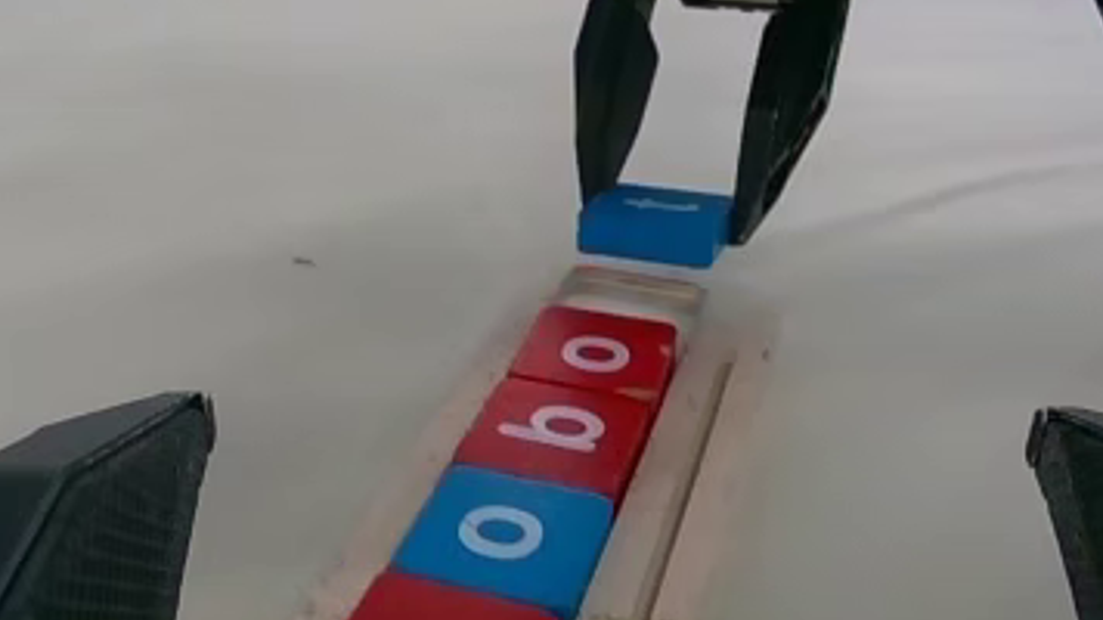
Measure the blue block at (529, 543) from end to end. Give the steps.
True size ≈ 3.0 cm
Opposite edges: (425, 508), (592, 564)
Apparent size = √((592 − 425)² + (564 − 508)²) = 176 px
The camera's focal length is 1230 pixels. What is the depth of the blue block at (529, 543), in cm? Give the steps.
Depth = focal length × true size ÷ apparent size = 1230 × 3.0 ÷ 176 = 21.0 cm
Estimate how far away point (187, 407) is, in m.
0.098
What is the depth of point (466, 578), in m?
0.188
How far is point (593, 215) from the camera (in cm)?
29.0
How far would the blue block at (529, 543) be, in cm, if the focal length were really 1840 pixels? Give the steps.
Depth = focal length × true size ÷ apparent size = 1840 × 3.0 ÷ 176 = 31.4 cm
